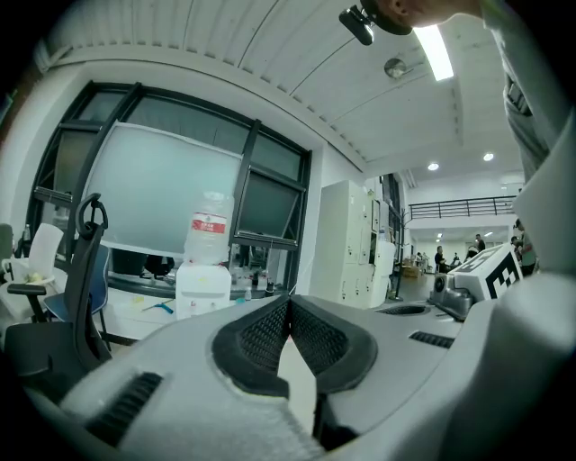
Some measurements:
The spot at pixel <397, 298> is how far from the camera in feet? Round it.
6 feet

In terms of distance from the camera, by what margin does the spot at pixel <288, 221> exceed the spot at pixel <237, 215> in feet? Round it.
2 feet

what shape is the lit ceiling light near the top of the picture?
a long, thin rectangle

Please determine whether the spot at pixel <271, 162> is closer to the camera than the dispenser at <203, 289>. Yes or no?
no

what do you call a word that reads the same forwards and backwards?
it's called a palindrome, like 'level'.

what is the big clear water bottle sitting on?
it's sitting on top of a white water dispenser.

Are the camera and the spot at pixel <312, 186> less than 3 feet apart? Yes or no?
no

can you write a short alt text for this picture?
a wide-angle view past a gripper's black jaws into a bright office with a water cooler, chairs and tall windows.

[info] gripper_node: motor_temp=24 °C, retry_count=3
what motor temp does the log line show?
the log shows a motor temp of 24 °c.

